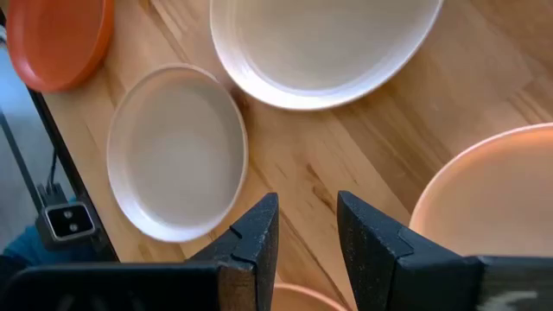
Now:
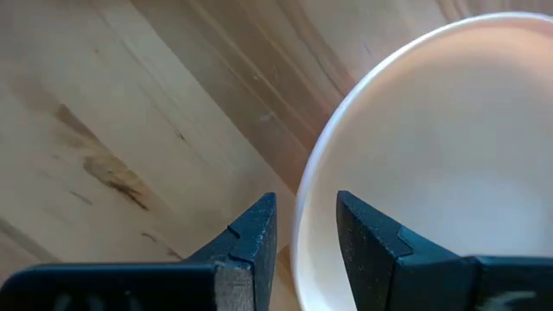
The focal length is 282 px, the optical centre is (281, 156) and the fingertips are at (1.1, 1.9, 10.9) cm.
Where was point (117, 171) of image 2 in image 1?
[325, 194]
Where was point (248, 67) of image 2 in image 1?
[390, 150]
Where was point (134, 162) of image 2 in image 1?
[333, 191]
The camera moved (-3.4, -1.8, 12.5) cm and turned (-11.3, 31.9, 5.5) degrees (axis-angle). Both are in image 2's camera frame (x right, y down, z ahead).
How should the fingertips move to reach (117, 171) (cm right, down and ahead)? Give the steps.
Match in image 1: (325, 194)
Lens distortion: small
With the camera's turn undone = (325, 194) rotated by (11.3, -31.9, -5.5) degrees = (162, 141)
Disparity in x = 162 - 117 = 45 px
Pixels from centre = 162 - 281 = -119 px
Depth = (focal length × move right - pixels from centre × move ahead) / disparity = (282 × (-3.4) - (-119) × 12.5) / 45 = (-958.8 - (-1487.5)) / 45 = 528.7 / 45 = 11.7 cm
Right of the camera ≈ -6.9 cm
Down from the camera ≈ 0.7 cm
From the fingertips = (right, down, depth) - fingertips = (-6.9, 0.7, 11.7) - (1.1, 1.9, 10.9) = (-8.0, -1.2, 0.8) cm
Between the fingers? no
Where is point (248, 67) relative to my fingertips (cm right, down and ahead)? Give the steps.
Match in image 1: (390, 150)
Lens distortion: small, but there's too little parallax to triangulate reliably
Depth ≈ 11.6 cm
Right of the camera = (x - centre x) × depth / focal length = (248 - 281) × 11.6 / 282 = -1.4 cm
Down from the camera = (y - centre y) × depth / focal length = (67 - 156) × 11.6 / 282 = -3.7 cm
From the fingertips = (right, down, depth) - fingertips = (-1.4, -3.7, 11.6) - (1.1, 1.9, 10.9) = (-2.5, -5.6, 0.7) cm
Between the fingers? no
